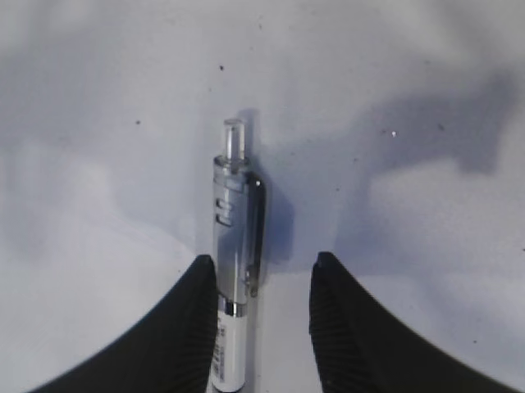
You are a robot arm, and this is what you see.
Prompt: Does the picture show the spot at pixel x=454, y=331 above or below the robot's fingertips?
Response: below

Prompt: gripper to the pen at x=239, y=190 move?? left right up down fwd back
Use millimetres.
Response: 6 mm to the left, 23 mm up, 5 mm forward

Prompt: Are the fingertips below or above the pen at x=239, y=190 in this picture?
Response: below

